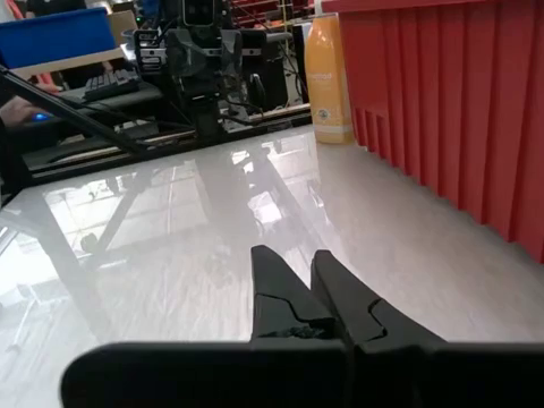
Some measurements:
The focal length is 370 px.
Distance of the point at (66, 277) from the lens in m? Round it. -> 0.41 m.
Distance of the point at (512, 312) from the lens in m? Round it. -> 0.26 m.
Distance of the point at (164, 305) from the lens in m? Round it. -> 0.34 m.
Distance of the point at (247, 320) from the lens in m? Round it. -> 0.30 m.
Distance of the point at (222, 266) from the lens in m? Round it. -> 0.37 m.
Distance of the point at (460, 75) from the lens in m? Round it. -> 0.29 m.
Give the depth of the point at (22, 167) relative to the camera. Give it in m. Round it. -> 0.69 m.
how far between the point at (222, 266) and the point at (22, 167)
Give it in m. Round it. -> 0.54 m.
